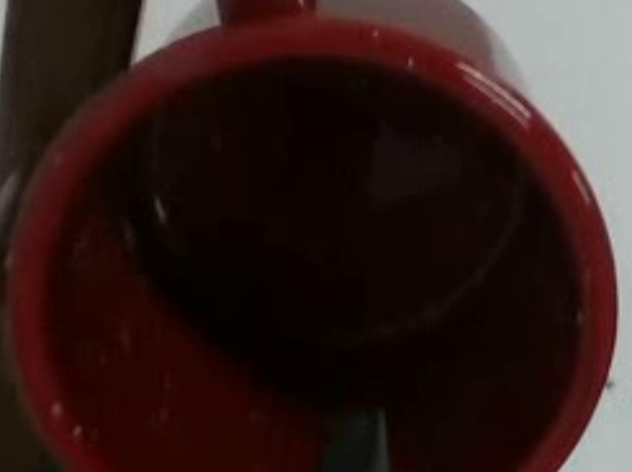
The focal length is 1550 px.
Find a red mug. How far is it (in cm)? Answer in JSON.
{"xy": [317, 214], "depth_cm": 32.8}
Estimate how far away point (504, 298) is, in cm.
31.6
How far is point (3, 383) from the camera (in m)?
0.36
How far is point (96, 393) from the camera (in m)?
0.27
